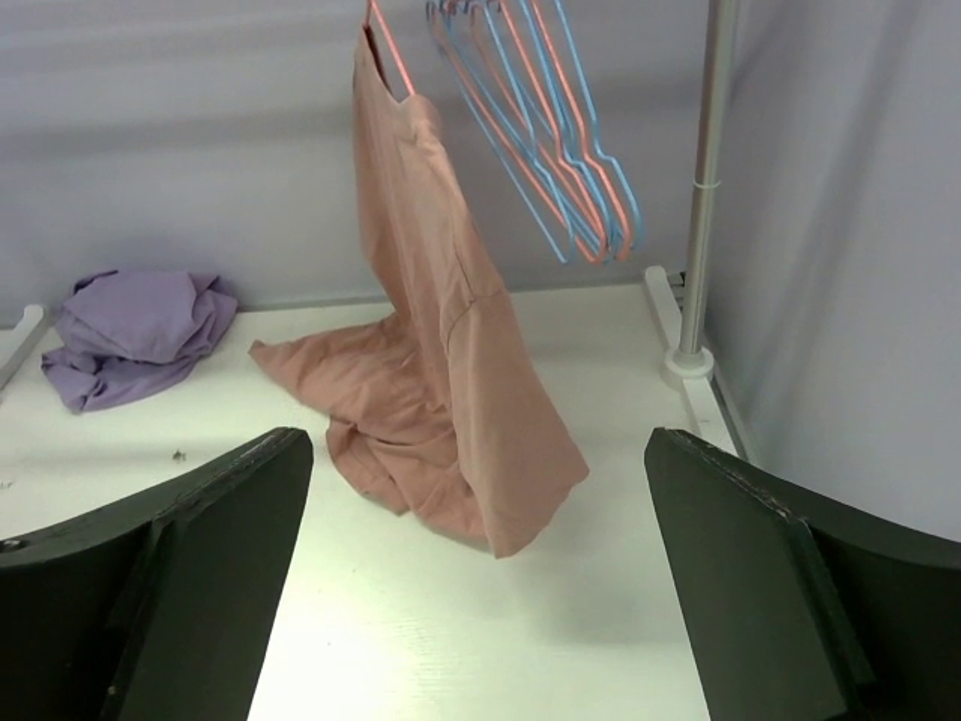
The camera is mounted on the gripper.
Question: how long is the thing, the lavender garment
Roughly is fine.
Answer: About 26 cm.

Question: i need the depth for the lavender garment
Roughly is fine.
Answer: Roughly 74 cm.

